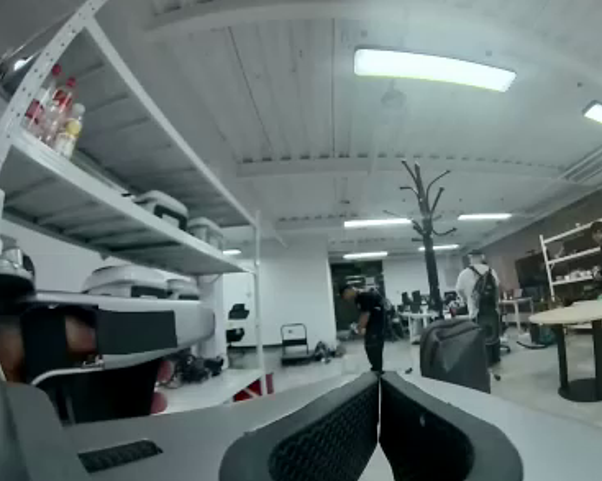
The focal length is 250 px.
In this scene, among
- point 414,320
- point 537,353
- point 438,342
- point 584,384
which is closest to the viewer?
point 438,342

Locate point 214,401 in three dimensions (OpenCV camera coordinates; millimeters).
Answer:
(-511, 838, 1221)

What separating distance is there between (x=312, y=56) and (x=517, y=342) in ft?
16.066

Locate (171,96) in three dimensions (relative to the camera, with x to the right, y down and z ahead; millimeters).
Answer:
(-1156, -1202, 1987)

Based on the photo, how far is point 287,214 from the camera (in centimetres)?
476.0

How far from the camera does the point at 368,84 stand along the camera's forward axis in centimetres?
187.2

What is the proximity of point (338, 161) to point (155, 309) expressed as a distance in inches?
118.81

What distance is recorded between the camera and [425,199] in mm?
1047

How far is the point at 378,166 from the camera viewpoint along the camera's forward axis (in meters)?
2.850

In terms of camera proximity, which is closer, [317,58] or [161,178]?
[161,178]

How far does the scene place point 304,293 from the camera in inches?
210.03

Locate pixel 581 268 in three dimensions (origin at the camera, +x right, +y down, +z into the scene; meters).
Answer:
(4.651, 0.423, 2.440)

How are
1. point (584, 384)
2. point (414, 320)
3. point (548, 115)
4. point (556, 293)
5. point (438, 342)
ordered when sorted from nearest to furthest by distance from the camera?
point (438, 342), point (584, 384), point (548, 115), point (556, 293), point (414, 320)

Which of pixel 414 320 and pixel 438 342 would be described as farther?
pixel 414 320

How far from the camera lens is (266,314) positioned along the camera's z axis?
211.09 inches

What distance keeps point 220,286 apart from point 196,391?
1.076 m

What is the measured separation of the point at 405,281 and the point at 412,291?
273 millimetres

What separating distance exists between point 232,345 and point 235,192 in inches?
143.87

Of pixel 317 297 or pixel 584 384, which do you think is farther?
pixel 317 297

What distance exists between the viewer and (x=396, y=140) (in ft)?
8.390

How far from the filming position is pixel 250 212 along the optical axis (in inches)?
149.72

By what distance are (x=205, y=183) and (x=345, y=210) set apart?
3.392 meters

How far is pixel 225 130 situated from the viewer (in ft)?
8.381
